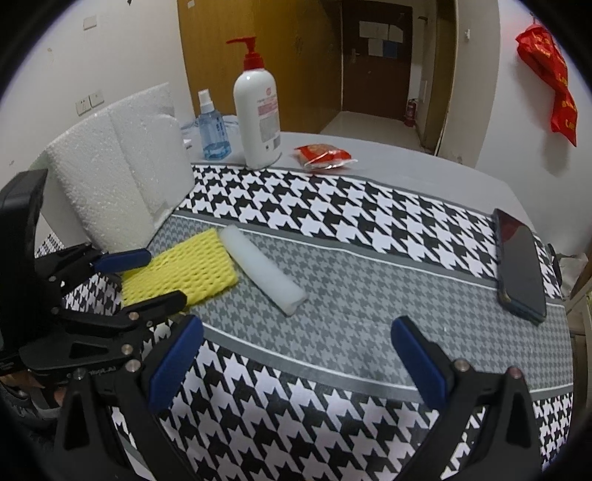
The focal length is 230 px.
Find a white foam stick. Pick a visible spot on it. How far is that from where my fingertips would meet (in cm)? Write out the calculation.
Where the fingertips would meet: at (298, 314), depth ≈ 12.9 cm
White foam stick: at (262, 271), depth ≈ 18.2 cm
Forward = object depth - fingertip depth = 18.2 - 12.9 = 5.3 cm
Right of the fingertips ≈ -2.9 cm
Down from the fingertips ≈ -2.1 cm
Straight-line distance = sqrt(forward^2 + right^2 + down^2) = sqrt(5.3^2 + (-2.9)^2 + (-2.1)^2) = 6.4 cm
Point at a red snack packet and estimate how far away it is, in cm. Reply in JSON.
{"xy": [315, 156], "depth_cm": 29.1}
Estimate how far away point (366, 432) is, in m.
0.10
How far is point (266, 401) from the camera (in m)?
0.12
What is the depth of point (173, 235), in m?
0.23
